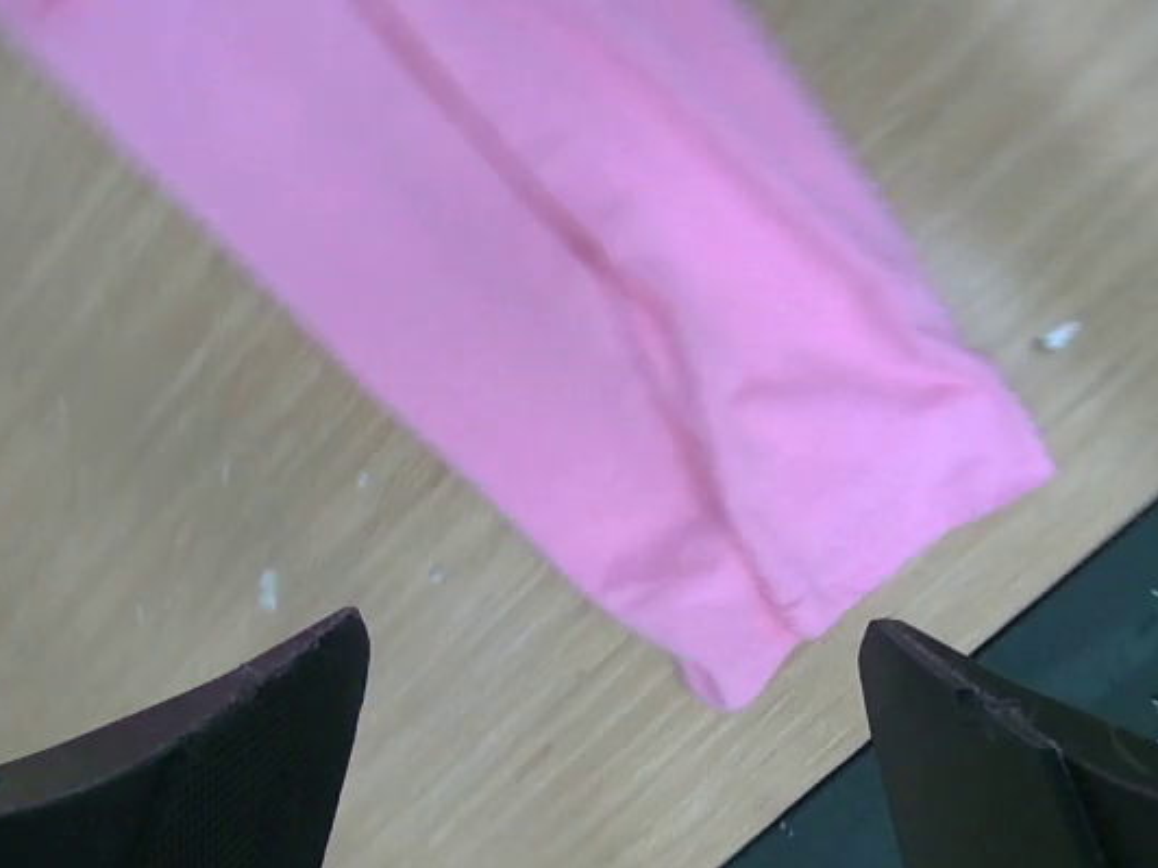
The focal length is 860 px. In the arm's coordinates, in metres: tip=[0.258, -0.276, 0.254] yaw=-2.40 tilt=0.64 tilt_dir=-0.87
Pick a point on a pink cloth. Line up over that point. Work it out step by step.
Pink cloth: pixel (573, 227)
Spot straight below the gripper: (606, 437)
Error right in the picture ≈ -0.014 m
Error up in the picture ≈ 0.090 m
Picture right, in the arm's axes = (cos(yaw), sin(yaw)) = (cos(-2.40), sin(-2.40)) = (-0.737, -0.675)
Picture up, in the arm's axes = (-sin(yaw), cos(yaw)) = (0.675, -0.737)
Move = error right * picture right + error up * picture up = -0.014 * (-0.737, -0.675) + 0.090 * (0.675, -0.737) = (0.071, -0.057) m
Goal = tip + move = (0.258, -0.276) + (0.071, -0.057) = (0.329, -0.333) m
Distance to move = sqrt(0.071^2 + (-0.057)^2) = 0.091 m
Lined up to begin with (within 0.02 m)? 0.091 >= 0.02, so no
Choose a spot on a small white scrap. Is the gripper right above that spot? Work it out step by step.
Small white scrap: pixel (268, 577)
Spot straight below the gripper: (606, 437)
Error right in the picture ≈ -0.158 m
Error up in the picture ≈ -0.066 m
Picture right, in the arm's axes = (cos(yaw), sin(yaw)) = (cos(-2.40), sin(-2.40)) = (-0.737, -0.675)
Picture up, in the arm's axes = (-sin(yaw), cos(yaw)) = (0.675, -0.737)
Move = error right * picture right + error up * picture up = -0.158 * (-0.737, -0.675) + (-0.066) * (0.675, -0.737) = (0.072, 0.155) m
Goal = tip + move = (0.258, -0.276) + (0.072, 0.155) = (0.330, -0.121) m
Distance to move = sqrt(0.072^2 + 0.155^2) = 0.171 m
Lined up (within 0.02 m)? 0.171 >= 0.02, so no
